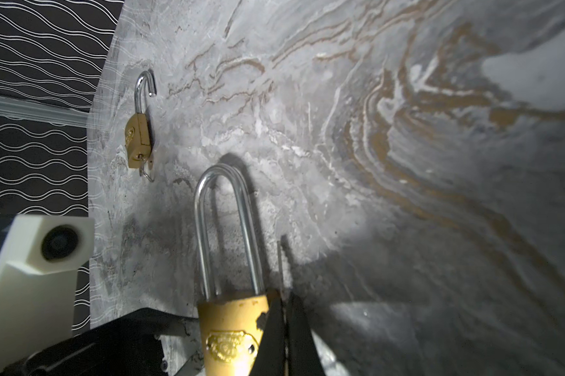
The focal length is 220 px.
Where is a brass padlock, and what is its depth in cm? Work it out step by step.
Pixel: (137, 130)
Edges: (135, 168), (143, 71)
Span in pixels = √((143 - 135)² + (168 - 71)²) = 97 px
Physical span ≈ 10.4 cm
Distance from the camera = focal length · physical span / span in pixels = 220 · 10.4 / 97 = 23.6 cm
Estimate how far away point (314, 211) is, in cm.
9.4
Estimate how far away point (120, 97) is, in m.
0.339
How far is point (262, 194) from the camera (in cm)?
11.7
